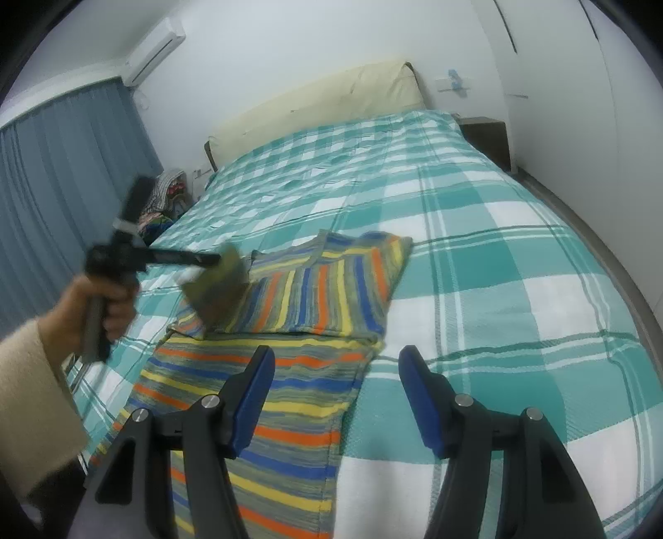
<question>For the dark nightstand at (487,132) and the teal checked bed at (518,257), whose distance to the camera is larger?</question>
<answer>the dark nightstand</answer>
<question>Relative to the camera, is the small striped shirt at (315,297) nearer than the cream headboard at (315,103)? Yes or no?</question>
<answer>yes</answer>
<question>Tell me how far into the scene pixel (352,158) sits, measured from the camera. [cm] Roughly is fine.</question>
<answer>99 centimeters</answer>
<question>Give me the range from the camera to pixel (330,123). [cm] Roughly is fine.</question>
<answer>138 centimeters</answer>
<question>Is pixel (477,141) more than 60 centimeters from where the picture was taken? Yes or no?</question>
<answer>yes</answer>
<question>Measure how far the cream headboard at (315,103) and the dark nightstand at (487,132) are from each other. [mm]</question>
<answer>1076 millimeters</answer>
